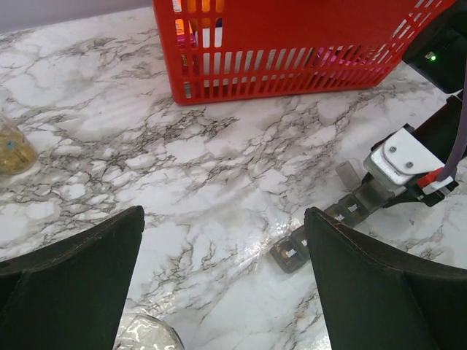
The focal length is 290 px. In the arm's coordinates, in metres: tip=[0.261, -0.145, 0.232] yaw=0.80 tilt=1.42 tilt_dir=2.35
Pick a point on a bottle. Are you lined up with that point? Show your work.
Bottle: pixel (18, 156)
Spot straight below the gripper: (208, 289)
Offset right in the picture ≈ -0.244 m
Offset up in the picture ≈ 0.145 m
Picture right, in the arm's axes = (cos(yaw), sin(yaw)) = (cos(0.80), sin(0.80)) = (0.697, 0.717)
Picture up, in the arm's axes = (-sin(yaw), cos(yaw)) = (-0.717, 0.697)
Move = offset right × picture right + offset up × picture up = -0.244 × (0.697, 0.717) + 0.145 × (-0.717, 0.697) = (-0.274, -0.074) m
Goal = tip + move = (0.261, -0.145) + (-0.274, -0.074) = (-0.013, -0.219) m
Length of the move = √((-0.274)² + (-0.074)²) = 0.284 m
Lined up (within 0.02 m)? 0.284 ≥ 0.02, so no
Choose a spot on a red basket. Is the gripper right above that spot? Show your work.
Red basket: pixel (299, 47)
Spot straight below the gripper: (208, 289)
Offset right in the picture ≈ 0.106 m
Offset up in the picture ≈ 0.294 m
Picture right, in the arm's axes = (cos(yaw), sin(yaw)) = (cos(0.80), sin(0.80)) = (0.697, 0.717)
Picture up, in the arm's axes = (-sin(yaw), cos(yaw)) = (-0.717, 0.697)
Move = offset right × picture right + offset up × picture up = 0.106 × (0.697, 0.717) + 0.294 × (-0.717, 0.697) = (-0.137, 0.281) m
Goal = tip + move = (0.261, -0.145) + (-0.137, 0.281) = (0.124, 0.136) m
Length of the move = √((-0.137)² + 0.281²) = 0.313 m
Lined up (within 0.02 m)? 0.313 ≥ 0.02, so no
